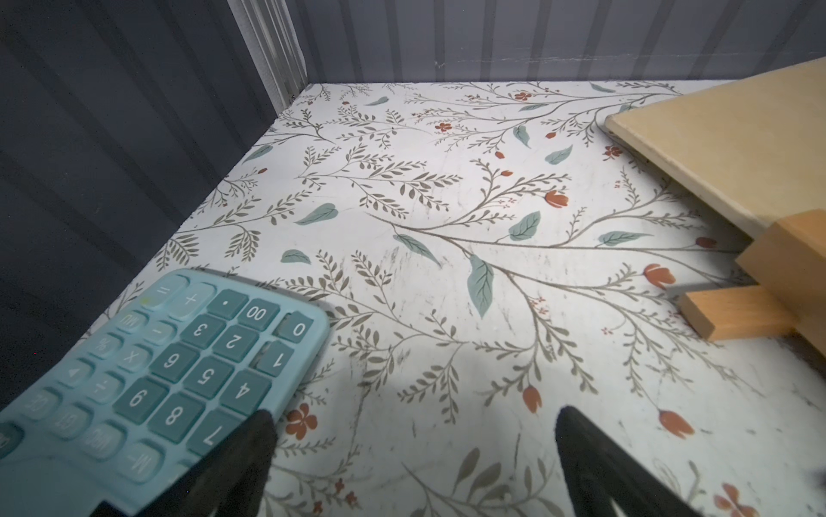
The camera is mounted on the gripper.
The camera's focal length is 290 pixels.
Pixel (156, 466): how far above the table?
1.8cm
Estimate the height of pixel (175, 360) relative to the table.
1.5cm
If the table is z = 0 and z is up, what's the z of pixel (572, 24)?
3.5cm
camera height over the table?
14.4cm
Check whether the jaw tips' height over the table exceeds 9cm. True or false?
False
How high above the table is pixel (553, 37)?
2.4cm
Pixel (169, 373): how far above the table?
1.6cm
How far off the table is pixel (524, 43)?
1.9cm
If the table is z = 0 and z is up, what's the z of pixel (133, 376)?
1.5cm
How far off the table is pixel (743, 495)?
0.0cm
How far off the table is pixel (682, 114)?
2.3cm
